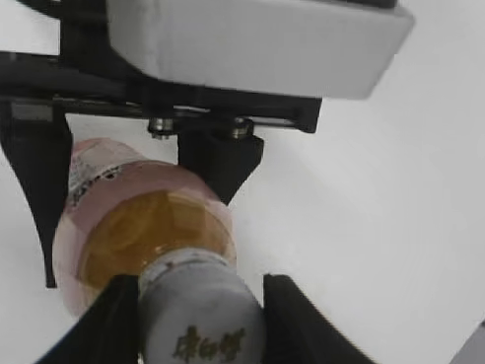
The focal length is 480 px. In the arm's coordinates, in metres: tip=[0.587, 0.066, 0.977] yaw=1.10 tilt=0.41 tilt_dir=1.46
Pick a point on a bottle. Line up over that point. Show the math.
Bottle: at (140, 217)
Where the gripper would land: (202, 311)
Error right in the image ≈ -0.007 m
Error up in the image ≈ 0.016 m
Image right, in the arm's axes = (cos(yaw), sin(yaw)) = (cos(1.10), sin(1.10)) = (0.454, 0.891)
Image up, in the arm's axes = (-sin(yaw), cos(yaw)) = (-0.891, 0.454)
Move = error right × image right + error up × image up = -0.007 × (0.454, 0.891) + 0.016 × (-0.891, 0.454) = (-0.017, 0.001) m
Target = tip + move = (0.587, 0.066) + (-0.017, 0.001) = (0.570, 0.067) m
Length of the move = √((-0.017)² + 0.001²) = 0.017 m
Already lined up (within 0.02 m)? 0.017 < 0.02, so yes
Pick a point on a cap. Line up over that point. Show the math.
Cap: at (201, 317)
Where the gripper would land: (202, 311)
Error right in the image ≈ -0.007 m
Error up in the image ≈ 0.007 m
Image right, in the arm's axes = (cos(yaw), sin(yaw)) = (cos(1.10), sin(1.10)) = (0.454, 0.891)
Image up, in the arm's axes = (-sin(yaw), cos(yaw)) = (-0.891, 0.454)
Move = error right × image right + error up × image up = -0.007 × (0.454, 0.891) + 0.007 × (-0.891, 0.454) = (-0.009, -0.003) m
Target = tip + move = (0.587, 0.066) + (-0.009, -0.003) = (0.578, 0.063) m
Length of the move = √((-0.009)² + (-0.003)²) = 0.009 m
Already lined up (within 0.02 m)? 0.009 < 0.02, so yes
